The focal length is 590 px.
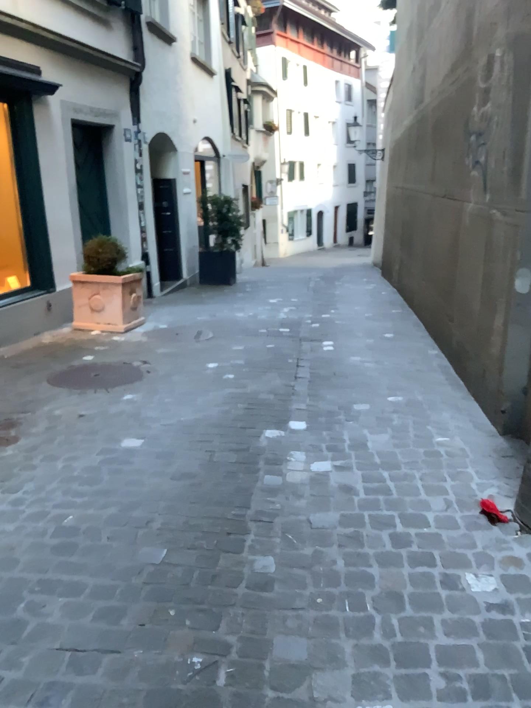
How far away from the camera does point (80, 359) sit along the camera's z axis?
15.5 feet

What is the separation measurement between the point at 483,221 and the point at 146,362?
8.78 feet

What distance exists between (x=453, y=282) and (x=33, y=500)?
3137 mm

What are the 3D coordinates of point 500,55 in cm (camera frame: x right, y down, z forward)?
(122, -150, 304)

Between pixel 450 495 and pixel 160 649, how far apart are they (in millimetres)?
1363

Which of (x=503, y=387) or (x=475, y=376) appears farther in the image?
(x=475, y=376)

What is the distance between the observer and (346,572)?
200 centimetres

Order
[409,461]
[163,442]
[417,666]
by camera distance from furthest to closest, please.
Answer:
[163,442], [409,461], [417,666]

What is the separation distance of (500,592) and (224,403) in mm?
2135

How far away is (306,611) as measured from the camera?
1814 millimetres

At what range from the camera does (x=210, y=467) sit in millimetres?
2820

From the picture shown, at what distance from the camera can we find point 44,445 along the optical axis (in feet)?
10.1

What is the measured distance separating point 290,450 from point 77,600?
140cm

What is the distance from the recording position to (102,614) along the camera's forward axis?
1791 mm

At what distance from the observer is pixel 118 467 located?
2.80 meters

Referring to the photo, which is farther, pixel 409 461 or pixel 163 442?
pixel 163 442

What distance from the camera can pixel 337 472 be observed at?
2.74 metres

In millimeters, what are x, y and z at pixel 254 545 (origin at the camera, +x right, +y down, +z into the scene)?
(-37, 734, 2184)

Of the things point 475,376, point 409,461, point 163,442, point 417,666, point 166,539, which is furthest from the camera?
point 475,376

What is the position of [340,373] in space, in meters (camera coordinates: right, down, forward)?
(0.55, 0.20, 4.30)

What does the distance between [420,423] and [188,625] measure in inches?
75.3

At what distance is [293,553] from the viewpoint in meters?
2.13

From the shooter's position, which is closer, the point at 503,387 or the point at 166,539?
the point at 166,539
